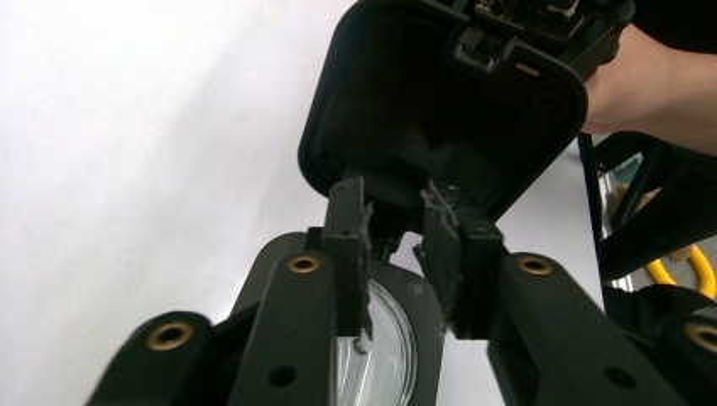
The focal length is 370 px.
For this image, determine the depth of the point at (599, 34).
15.2 centimetres from the camera.

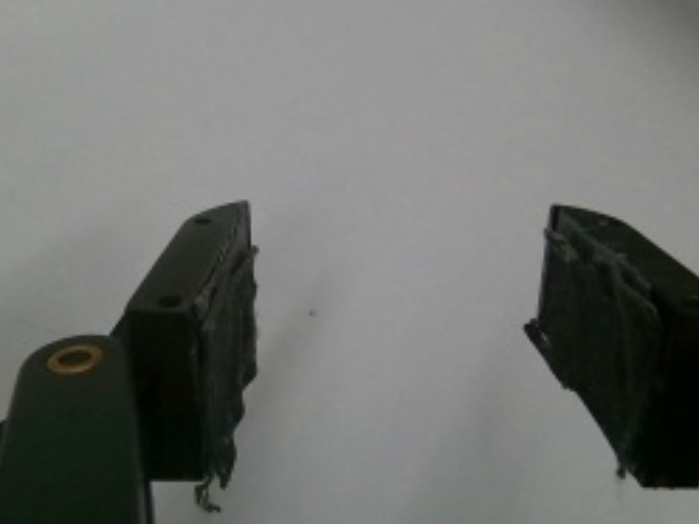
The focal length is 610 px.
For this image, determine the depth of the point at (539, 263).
18.9 centimetres from the camera.

